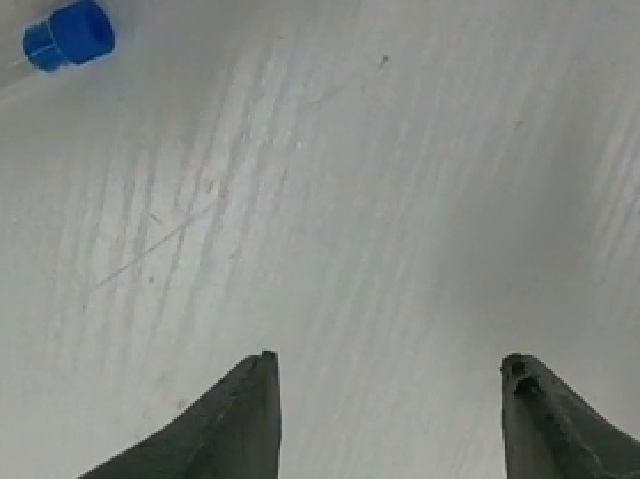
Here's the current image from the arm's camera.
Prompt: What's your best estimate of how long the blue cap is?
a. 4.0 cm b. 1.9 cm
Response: b.

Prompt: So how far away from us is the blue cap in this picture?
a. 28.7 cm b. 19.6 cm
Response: b.

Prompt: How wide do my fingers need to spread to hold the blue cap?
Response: 1.2 cm

